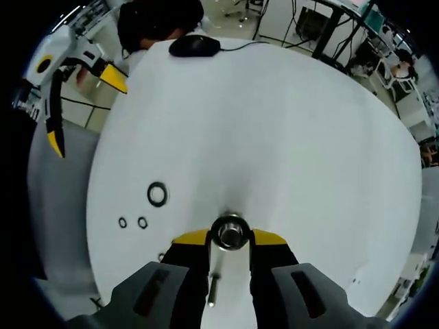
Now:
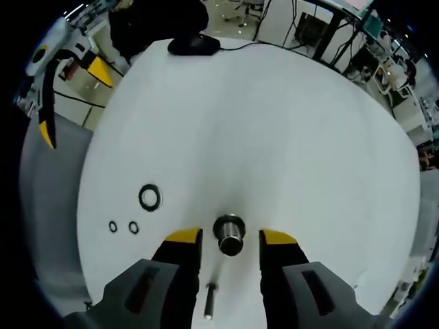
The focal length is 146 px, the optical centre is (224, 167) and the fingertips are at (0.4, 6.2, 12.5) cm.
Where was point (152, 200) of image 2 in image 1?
[160, 197]
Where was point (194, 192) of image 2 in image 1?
[198, 190]
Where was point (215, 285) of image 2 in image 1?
[218, 275]
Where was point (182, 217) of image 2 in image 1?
[187, 213]
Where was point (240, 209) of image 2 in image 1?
[240, 206]
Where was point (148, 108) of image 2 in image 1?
[153, 110]
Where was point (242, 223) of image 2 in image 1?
[242, 222]
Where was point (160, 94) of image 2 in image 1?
[164, 96]
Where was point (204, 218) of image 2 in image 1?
[207, 214]
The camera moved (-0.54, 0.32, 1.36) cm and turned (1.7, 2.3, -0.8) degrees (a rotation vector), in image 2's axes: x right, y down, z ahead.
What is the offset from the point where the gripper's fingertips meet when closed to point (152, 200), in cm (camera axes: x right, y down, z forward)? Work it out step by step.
Match in image 1: (160, 197)
Lens distortion: too large to triangulate
Depth ~ 16.5 cm
Right of the camera ~ -9.1 cm
Down from the camera ~ 4.2 cm
From the fingertips = (right, down, depth) - fingertips = (-9.1, 4.2, 16.5) - (0.4, 6.2, 12.5) = (-9.5, -2.0, 4.0) cm
If I closed now, would that point be between the fingertips? no
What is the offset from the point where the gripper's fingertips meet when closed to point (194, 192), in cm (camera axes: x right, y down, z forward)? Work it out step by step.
Match in image 1: (198, 190)
Lens distortion: small
With the camera's turn undone = (198, 190) rotated by (-1.7, -2.3, 0.8) degrees = (191, 194)
Shift in x = 191 - 194 = -3 px, too small to triangulate
Depth ~ 16.7 cm
Right of the camera ~ -3.6 cm
Down from the camera ~ 3.0 cm
From the fingertips = (right, down, depth) - fingertips = (-3.6, 3.0, 16.7) - (0.4, 6.2, 12.5) = (-4.0, -3.2, 4.2) cm
If I closed now, would that point be between the fingertips? no
